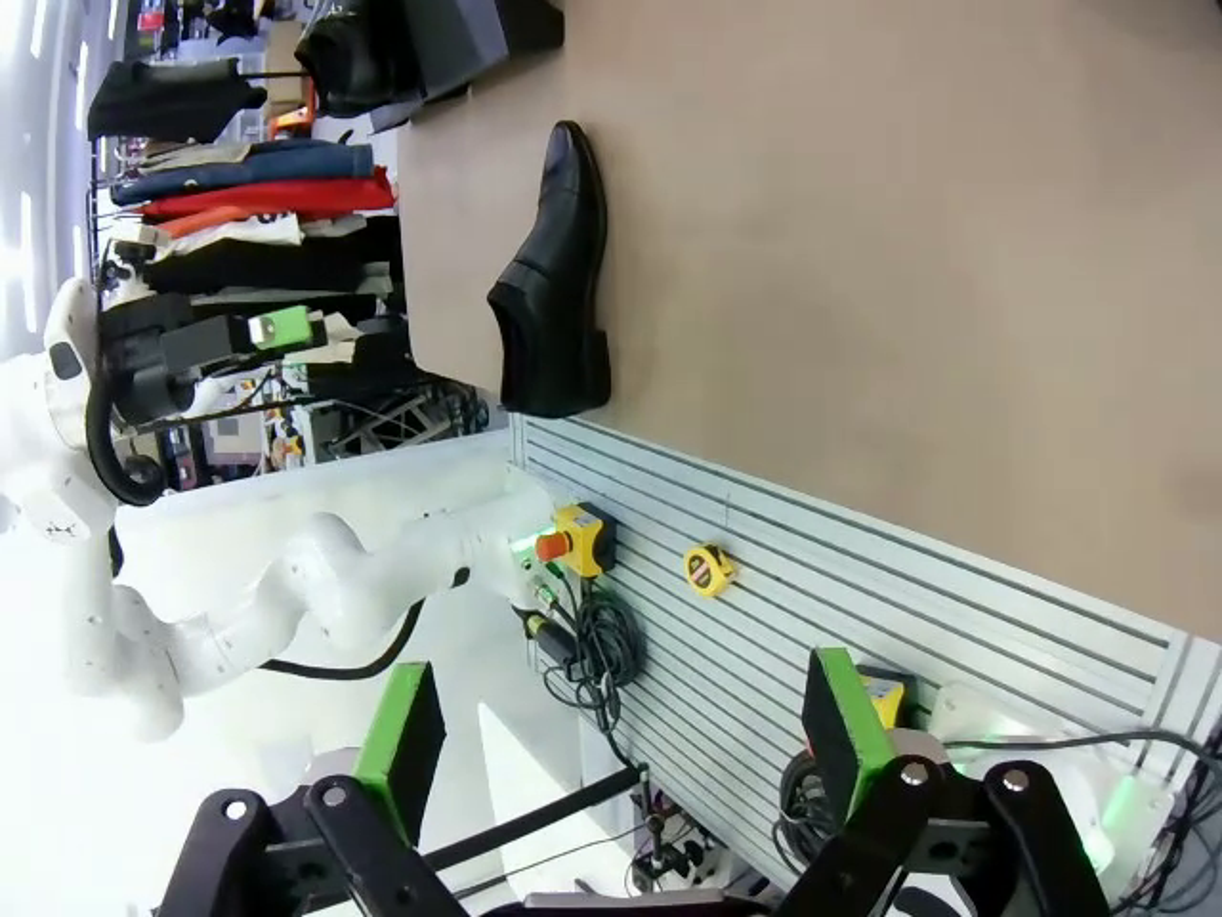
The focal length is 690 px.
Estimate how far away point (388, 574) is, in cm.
91.0
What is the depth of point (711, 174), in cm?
47.8
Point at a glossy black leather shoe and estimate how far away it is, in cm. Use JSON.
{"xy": [558, 363], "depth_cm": 59.9}
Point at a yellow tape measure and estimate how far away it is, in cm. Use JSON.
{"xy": [707, 564], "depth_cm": 77.2}
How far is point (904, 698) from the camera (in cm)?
58.3
